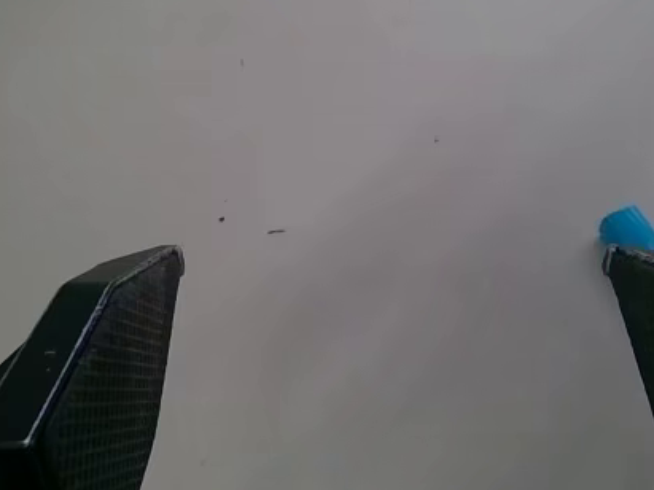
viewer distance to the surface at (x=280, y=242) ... 189mm.
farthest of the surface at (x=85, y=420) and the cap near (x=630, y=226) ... The cap near (x=630, y=226).
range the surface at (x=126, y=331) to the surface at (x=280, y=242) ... 112mm.
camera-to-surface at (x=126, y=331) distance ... 78mm.
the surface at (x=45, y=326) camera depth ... 69mm.
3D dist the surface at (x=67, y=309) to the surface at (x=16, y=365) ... 9mm.
